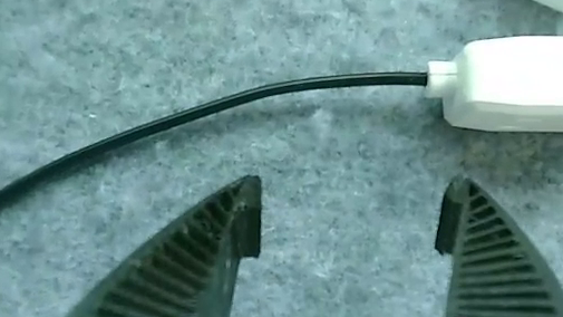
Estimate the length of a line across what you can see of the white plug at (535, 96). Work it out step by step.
True size ≈ 2.6 cm
Edge pixels: (535, 130), (536, 35)
Size in pixels = √((536 − 535)² + (130 − 35)²) = 95 px
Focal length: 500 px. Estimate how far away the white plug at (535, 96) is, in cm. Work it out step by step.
Distance from the camera = focal length × true size ÷ size in pixels = 500 × 2.6 ÷ 95 = 13.7 cm
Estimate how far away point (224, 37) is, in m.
0.154
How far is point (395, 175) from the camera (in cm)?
14.7
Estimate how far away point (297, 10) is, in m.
0.157
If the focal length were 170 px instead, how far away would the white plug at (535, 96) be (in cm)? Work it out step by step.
Distance from the camera = focal length × true size ÷ size in pixels = 170 × 2.6 ÷ 95 = 4.7 cm
